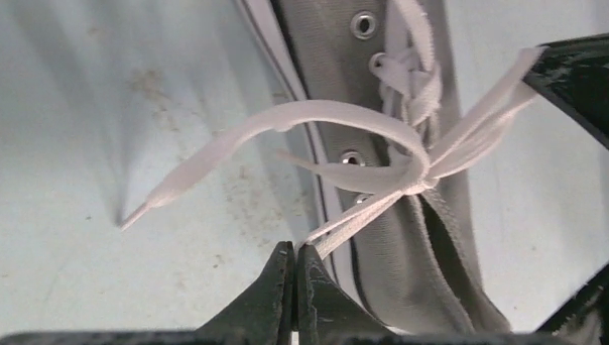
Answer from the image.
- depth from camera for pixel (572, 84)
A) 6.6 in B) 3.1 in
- A) 6.6 in
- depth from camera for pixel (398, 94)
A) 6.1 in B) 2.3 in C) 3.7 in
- A) 6.1 in
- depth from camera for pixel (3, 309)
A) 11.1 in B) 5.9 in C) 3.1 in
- B) 5.9 in
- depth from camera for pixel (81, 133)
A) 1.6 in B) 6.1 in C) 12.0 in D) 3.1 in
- B) 6.1 in
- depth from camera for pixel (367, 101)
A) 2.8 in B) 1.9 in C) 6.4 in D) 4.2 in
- C) 6.4 in
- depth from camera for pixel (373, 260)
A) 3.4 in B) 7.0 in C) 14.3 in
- B) 7.0 in
